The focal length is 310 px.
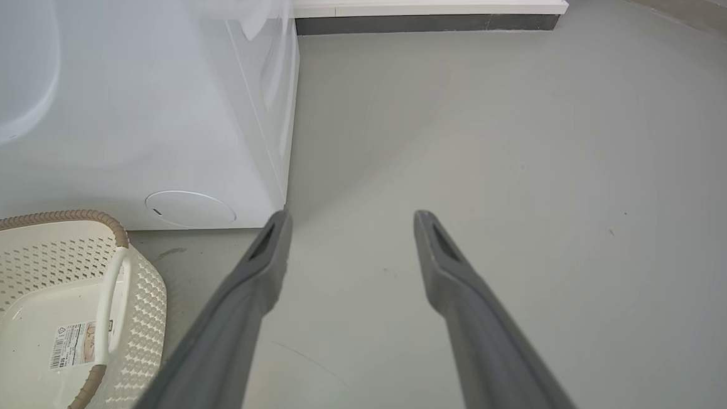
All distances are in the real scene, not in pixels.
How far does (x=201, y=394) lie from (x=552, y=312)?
516mm

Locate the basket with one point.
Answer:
(42,218)

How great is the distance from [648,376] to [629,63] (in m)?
0.733

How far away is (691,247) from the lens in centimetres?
51.6

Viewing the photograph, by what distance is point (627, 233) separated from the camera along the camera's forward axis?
527 mm

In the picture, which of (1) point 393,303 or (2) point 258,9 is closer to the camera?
(2) point 258,9

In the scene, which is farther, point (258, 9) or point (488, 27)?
point (488, 27)

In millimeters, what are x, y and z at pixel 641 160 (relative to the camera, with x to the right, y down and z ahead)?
(537, -85, 610)

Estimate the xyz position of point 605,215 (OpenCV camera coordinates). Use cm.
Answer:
(41.2, 1.8, 54.2)

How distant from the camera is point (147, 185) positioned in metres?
0.355

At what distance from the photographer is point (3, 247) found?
34.9 cm

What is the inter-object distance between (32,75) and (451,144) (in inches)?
23.26

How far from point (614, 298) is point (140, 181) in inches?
26.28

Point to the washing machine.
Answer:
[136,105]

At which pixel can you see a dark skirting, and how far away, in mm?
(424,23), 796 mm

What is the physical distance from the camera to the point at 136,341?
0.316 m

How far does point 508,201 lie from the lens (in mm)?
551

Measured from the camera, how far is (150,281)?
358 millimetres

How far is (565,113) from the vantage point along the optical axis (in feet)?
2.197

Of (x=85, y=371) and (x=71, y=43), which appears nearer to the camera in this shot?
(x=71, y=43)
